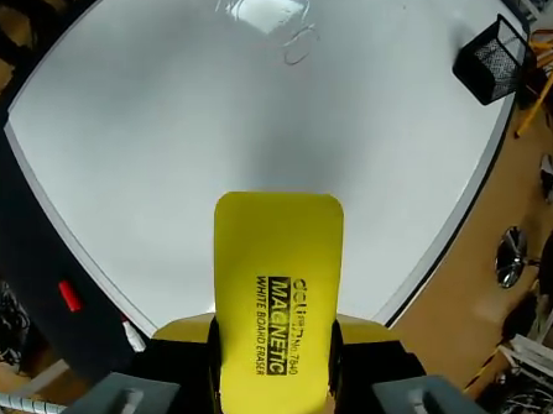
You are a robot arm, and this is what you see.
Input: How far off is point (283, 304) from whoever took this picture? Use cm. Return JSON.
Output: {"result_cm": 8.8}
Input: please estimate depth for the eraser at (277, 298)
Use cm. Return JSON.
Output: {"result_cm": 8.8}
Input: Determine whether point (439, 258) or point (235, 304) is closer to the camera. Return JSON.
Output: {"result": "point (235, 304)"}
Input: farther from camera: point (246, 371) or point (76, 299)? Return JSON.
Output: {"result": "point (76, 299)"}
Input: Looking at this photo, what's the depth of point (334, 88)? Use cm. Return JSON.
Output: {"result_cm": 24.6}
